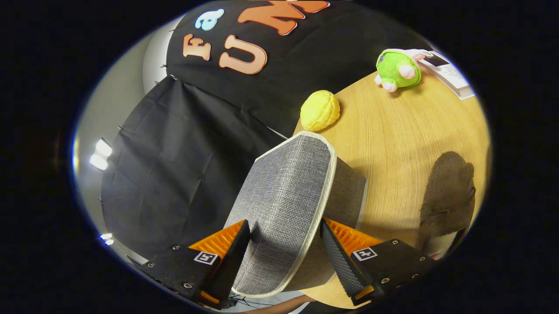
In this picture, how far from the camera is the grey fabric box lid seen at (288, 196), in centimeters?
About 13.5 cm.
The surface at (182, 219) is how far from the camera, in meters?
Roughly 0.741 m.
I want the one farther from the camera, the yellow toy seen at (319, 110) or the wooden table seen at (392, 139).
The yellow toy, by depth.
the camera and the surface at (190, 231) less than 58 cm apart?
No.
